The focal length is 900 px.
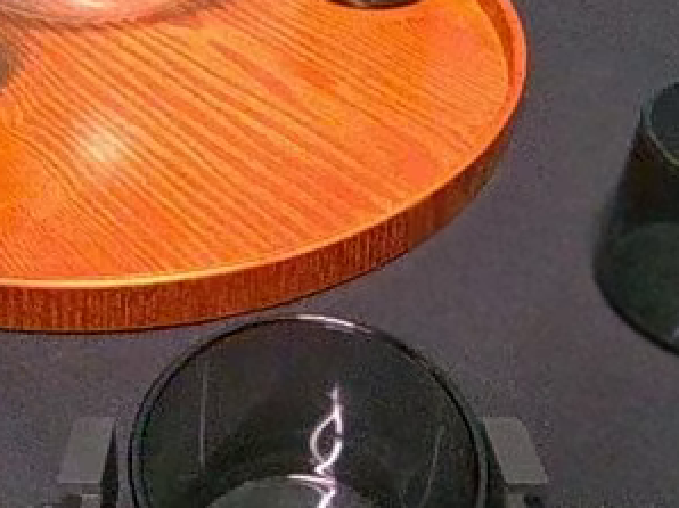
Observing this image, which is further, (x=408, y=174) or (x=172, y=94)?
(x=172, y=94)

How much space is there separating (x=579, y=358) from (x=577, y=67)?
16.9 cm

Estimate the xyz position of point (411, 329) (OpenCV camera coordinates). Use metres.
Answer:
(0.021, 0.022, 0.271)

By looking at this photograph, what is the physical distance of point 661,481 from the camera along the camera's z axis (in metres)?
0.238

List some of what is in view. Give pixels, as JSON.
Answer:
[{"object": "glass", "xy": [308, 470]}]

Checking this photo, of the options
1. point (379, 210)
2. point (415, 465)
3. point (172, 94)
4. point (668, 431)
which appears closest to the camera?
point (415, 465)

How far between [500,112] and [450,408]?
0.560ft

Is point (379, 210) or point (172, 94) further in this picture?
point (172, 94)

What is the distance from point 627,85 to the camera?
1.251 feet

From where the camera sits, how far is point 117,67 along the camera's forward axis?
1.180 feet

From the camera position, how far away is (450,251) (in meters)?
0.297

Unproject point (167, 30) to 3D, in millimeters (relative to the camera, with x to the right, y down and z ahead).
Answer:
(-76, -99, 385)

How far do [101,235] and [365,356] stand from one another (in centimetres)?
12.9

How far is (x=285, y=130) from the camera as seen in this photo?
334 mm

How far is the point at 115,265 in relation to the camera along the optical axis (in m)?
0.275

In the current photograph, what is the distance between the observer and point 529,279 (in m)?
0.291

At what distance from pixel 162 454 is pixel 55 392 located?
75 millimetres

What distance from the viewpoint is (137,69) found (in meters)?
0.361
